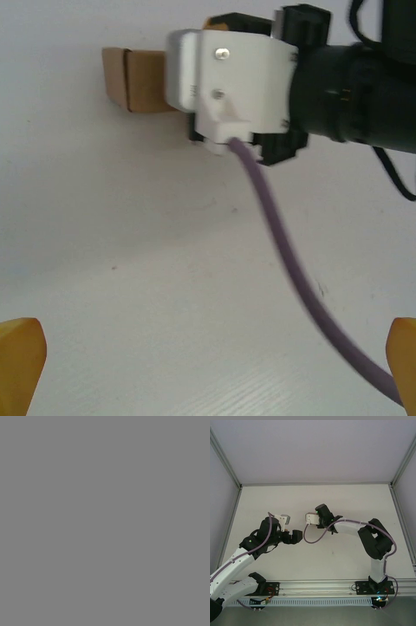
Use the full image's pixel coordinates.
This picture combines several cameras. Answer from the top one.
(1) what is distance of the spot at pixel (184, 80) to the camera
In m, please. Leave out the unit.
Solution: 0.181
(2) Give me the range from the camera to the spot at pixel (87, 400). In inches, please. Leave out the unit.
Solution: 9.3
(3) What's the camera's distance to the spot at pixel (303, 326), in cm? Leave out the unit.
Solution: 32.3
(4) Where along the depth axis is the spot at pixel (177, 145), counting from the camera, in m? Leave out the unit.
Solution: 0.331
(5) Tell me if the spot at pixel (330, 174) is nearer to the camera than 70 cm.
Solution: Yes
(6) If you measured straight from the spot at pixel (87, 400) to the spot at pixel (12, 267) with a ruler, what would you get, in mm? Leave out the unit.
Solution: 107
